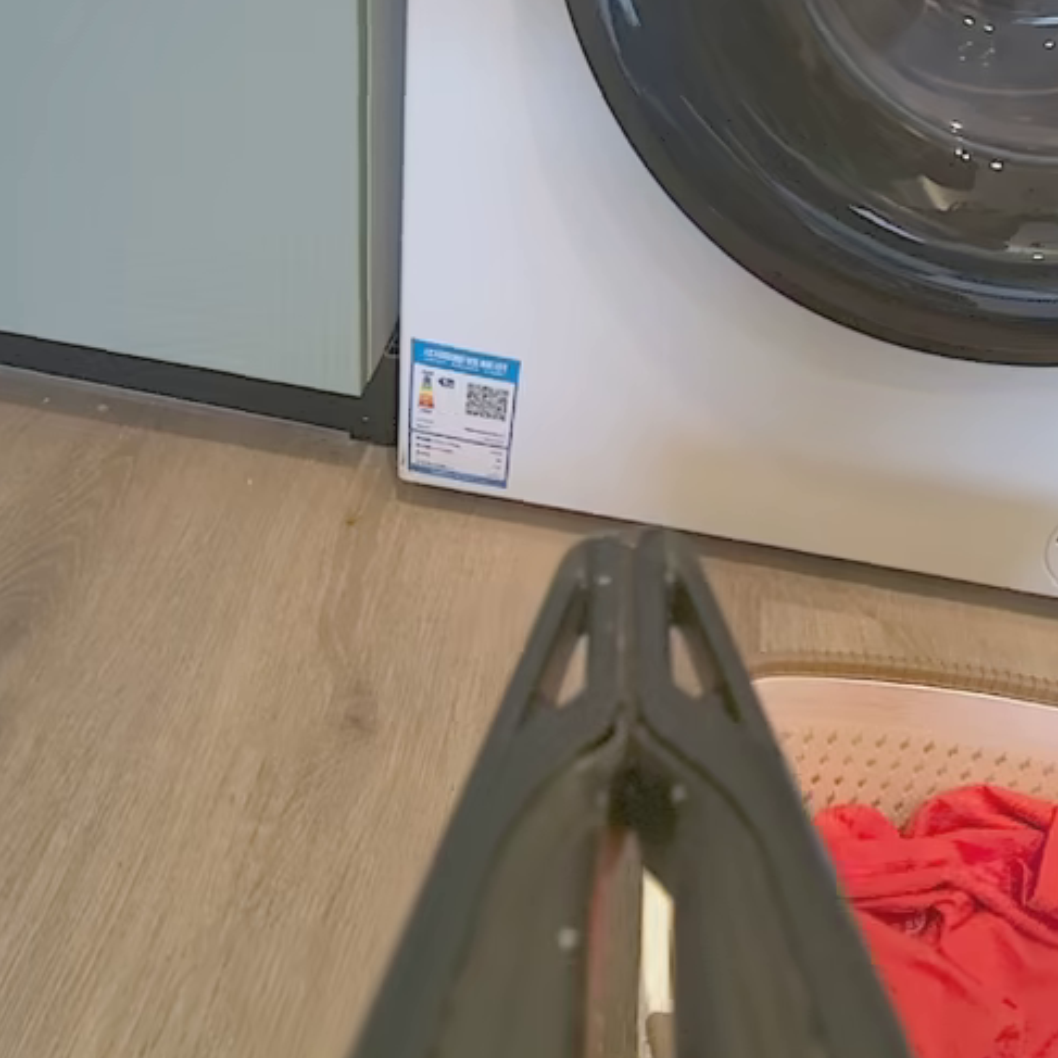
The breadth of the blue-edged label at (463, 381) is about 6.9 cm.
